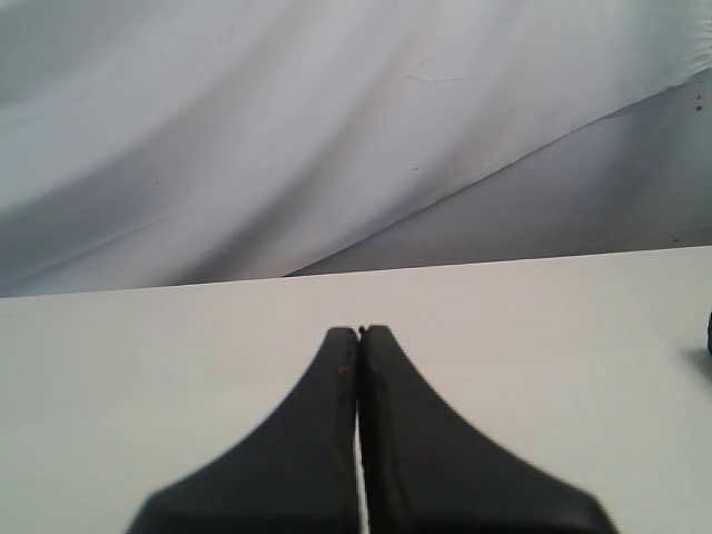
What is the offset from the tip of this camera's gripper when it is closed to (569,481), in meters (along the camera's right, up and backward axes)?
(0.144, -0.130, -0.255)

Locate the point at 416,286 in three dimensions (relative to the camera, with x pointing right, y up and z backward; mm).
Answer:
(77, -54, -673)

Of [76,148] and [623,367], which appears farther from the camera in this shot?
[76,148]

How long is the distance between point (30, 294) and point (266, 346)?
58.5 centimetres

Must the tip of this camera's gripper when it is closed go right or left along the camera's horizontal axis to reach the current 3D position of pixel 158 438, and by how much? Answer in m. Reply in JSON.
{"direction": "left", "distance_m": 0.159}

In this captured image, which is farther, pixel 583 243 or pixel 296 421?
pixel 583 243

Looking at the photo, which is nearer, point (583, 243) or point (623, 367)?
point (623, 367)

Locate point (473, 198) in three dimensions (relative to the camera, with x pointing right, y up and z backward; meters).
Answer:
(0.216, 0.079, -0.992)

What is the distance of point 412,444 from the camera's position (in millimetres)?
71

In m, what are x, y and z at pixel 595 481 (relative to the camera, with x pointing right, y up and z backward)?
(0.163, -0.161, -0.374)

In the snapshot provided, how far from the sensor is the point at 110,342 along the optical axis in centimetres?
59.3

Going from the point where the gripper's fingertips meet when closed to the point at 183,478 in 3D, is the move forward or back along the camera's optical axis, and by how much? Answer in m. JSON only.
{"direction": "forward", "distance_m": 0.283}

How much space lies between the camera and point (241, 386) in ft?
1.650

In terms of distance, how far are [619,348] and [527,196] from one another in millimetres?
526

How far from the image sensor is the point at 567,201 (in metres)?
1.025

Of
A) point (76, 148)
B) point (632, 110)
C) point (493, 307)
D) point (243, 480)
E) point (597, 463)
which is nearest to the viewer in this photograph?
point (243, 480)

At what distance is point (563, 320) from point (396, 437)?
547 mm

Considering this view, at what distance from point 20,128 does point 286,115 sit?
1.314ft

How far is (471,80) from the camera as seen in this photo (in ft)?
2.997

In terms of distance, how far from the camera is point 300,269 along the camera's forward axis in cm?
99.2

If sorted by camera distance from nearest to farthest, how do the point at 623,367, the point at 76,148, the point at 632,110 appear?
1. the point at 623,367
2. the point at 76,148
3. the point at 632,110

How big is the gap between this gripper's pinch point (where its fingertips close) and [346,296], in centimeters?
53.9

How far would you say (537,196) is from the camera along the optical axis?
1011mm

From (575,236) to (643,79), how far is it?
0.297 m

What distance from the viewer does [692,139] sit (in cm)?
100.8

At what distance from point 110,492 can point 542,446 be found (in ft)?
1.032

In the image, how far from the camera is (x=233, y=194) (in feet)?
2.997
